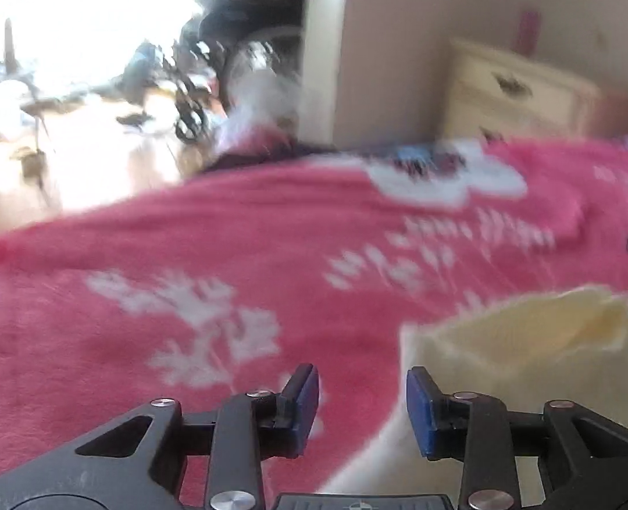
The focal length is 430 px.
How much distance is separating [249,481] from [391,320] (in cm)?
19.9

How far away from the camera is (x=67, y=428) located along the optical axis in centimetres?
18.1

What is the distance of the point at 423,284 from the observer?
0.288m

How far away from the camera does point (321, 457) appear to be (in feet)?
0.603

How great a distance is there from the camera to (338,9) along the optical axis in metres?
1.261

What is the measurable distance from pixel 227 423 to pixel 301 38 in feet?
5.549

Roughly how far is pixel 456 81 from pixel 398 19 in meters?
0.286

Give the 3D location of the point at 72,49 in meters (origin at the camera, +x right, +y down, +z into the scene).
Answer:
(-1.565, -1.303, 2.248)

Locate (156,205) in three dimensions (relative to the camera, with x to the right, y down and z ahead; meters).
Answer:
(-0.132, -0.042, 0.347)

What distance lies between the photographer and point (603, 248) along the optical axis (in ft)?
1.159

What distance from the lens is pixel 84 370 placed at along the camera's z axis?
211mm

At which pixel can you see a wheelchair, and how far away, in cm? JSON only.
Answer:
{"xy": [245, 48], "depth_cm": 159.9}

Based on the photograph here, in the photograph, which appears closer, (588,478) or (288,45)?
(588,478)

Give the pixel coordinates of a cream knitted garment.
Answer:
[564,356]

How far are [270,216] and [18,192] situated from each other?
167.4cm

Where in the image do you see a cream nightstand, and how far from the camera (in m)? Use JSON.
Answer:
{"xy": [518, 92], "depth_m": 1.115}

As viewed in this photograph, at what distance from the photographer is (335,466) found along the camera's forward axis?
0.594 ft

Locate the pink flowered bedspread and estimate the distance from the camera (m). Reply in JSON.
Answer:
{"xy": [128, 298], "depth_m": 0.258}

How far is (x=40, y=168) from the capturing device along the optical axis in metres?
1.643

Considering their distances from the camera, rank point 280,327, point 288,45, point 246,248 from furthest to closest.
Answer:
point 288,45 > point 246,248 > point 280,327

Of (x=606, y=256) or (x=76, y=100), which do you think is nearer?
(x=606, y=256)
